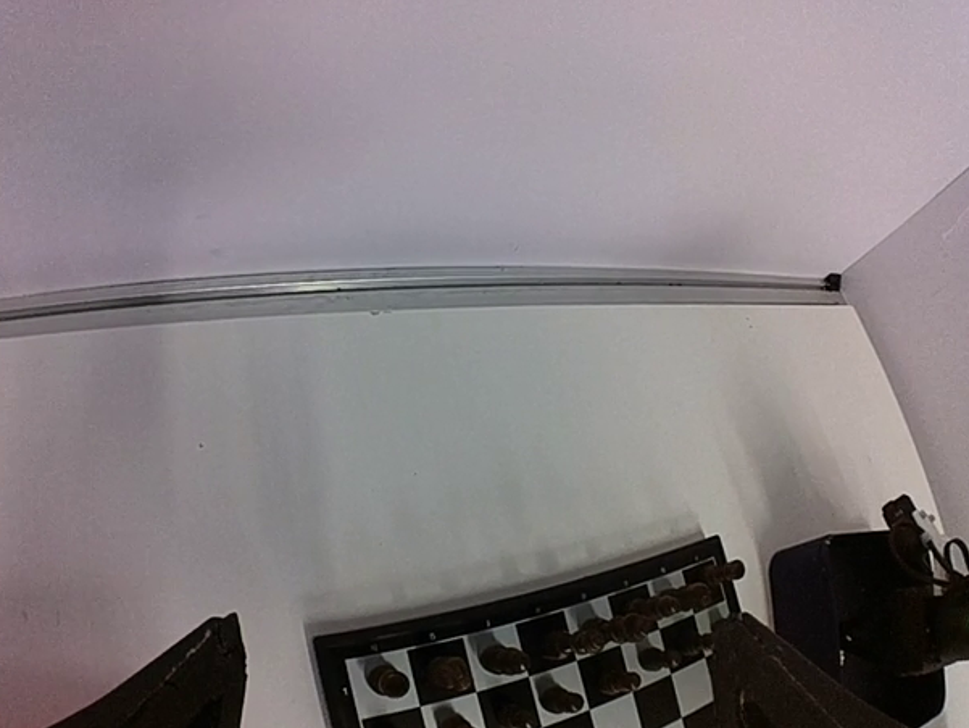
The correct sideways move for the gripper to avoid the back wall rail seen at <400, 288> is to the right.
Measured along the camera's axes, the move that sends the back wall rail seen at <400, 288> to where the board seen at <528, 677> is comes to 84 millimeters right, 231 millimeters down and 122 millimeters back.
